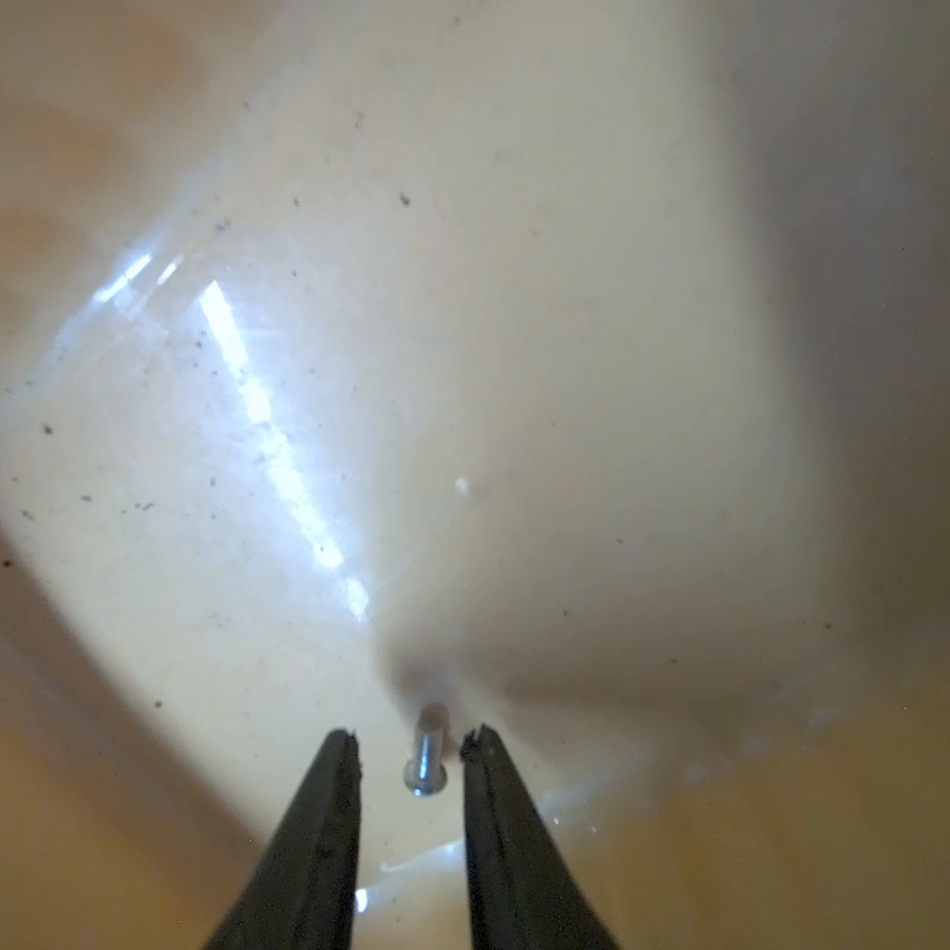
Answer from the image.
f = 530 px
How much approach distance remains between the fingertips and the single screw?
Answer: Still 1.2 cm.
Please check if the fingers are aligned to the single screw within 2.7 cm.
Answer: Yes.
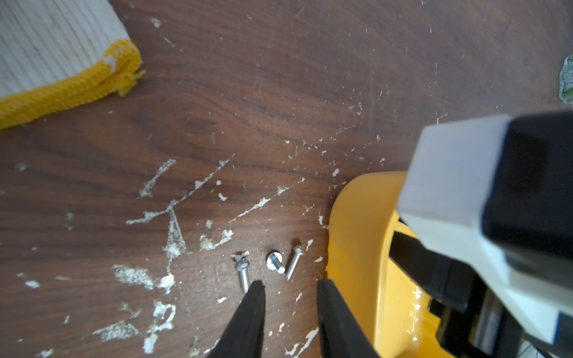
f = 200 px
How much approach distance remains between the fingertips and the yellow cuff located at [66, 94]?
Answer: Still 3.1 cm.
